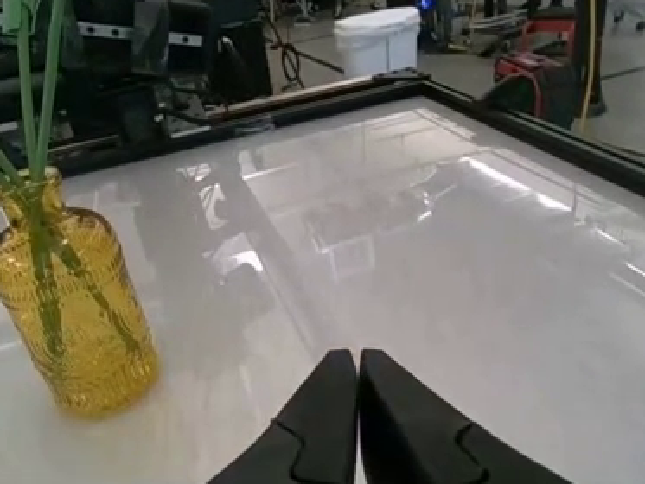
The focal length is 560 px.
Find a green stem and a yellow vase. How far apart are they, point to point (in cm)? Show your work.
Green stem: pixel (45, 111), depth ≈ 26.0 cm
Yellow vase: pixel (68, 294), depth ≈ 27.9 cm
Offset across the image ≈ 8.6 cm
Depth offset = 27.9 − 26.0 = 1.9 cm
Total distance = √(offset across the image² + depth offset²) = √(8.6² + 1.9²) = 8.8 cm
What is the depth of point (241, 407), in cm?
28.7
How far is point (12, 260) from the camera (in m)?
0.272
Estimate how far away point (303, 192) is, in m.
0.518
